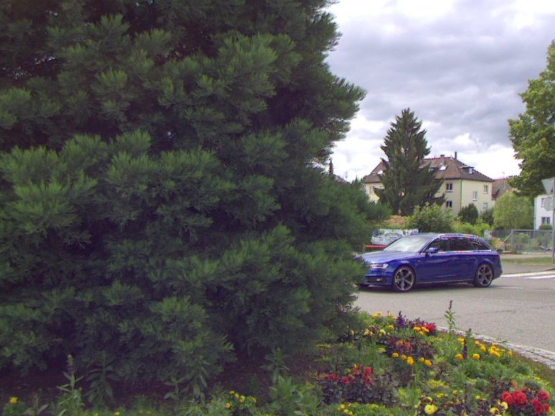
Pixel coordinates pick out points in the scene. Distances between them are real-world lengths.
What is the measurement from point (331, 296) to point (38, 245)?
2712mm

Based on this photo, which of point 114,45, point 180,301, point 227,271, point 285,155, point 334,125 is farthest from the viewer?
point 334,125

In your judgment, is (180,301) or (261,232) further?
(261,232)

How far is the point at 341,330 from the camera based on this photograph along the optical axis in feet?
23.3

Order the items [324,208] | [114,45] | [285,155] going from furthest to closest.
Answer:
[324,208]
[285,155]
[114,45]

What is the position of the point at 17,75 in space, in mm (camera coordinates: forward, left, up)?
(5230, 2163, 1060)

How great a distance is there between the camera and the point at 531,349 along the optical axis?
24.0 ft

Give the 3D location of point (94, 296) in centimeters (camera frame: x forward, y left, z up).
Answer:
(443, 128, -60)

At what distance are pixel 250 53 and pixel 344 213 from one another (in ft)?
5.90

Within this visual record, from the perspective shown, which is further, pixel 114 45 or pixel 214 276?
pixel 114 45

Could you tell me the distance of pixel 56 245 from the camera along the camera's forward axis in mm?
4842

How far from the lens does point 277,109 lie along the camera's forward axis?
650 cm

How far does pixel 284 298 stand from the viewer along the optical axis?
191 inches

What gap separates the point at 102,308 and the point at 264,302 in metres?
1.21

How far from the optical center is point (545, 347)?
24.8ft

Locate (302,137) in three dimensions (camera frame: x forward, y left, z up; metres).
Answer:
(5.35, -0.20, 0.56)

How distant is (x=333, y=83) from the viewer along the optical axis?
611cm

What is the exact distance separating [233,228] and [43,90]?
5.85 ft

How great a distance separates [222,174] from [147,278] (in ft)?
3.19

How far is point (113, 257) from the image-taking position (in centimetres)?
448

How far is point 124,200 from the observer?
4.65 m

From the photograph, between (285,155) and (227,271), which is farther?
(285,155)

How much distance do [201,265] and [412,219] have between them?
2841cm
